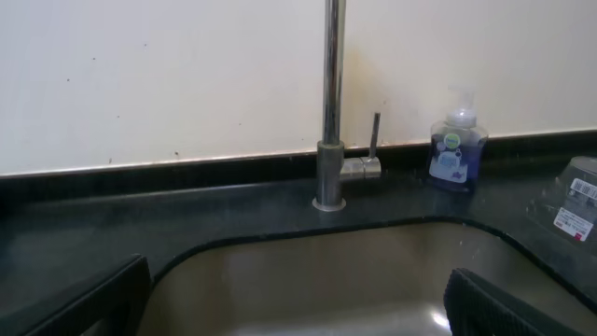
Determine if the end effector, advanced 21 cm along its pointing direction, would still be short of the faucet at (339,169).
Yes
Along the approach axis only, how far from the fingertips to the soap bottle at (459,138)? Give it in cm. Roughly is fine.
35 cm
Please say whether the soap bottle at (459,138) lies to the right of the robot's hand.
Yes
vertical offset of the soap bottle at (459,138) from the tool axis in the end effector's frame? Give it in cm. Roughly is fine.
Down 9 cm
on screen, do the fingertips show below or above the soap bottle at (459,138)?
Below
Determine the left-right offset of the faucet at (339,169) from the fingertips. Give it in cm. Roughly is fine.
Right 5 cm
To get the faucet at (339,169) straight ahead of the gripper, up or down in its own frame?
Down
